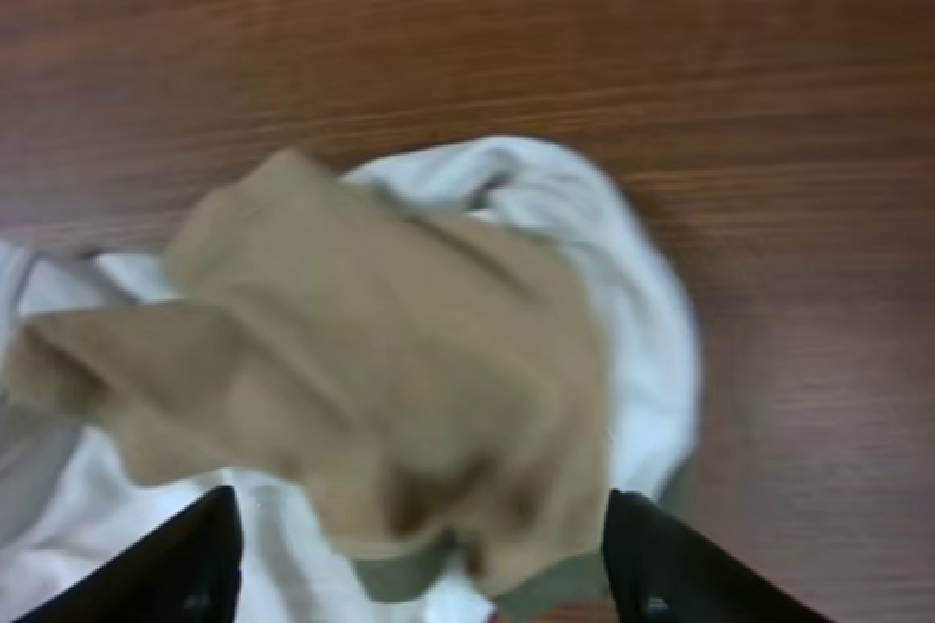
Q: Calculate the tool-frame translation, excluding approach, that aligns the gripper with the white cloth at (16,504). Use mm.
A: Aligning the claw with the white cloth at (16,504) in the gripper's own frame takes 113 millimetres left and 38 millimetres down.
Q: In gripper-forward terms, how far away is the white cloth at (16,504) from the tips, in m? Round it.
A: Estimated 0.04 metres.
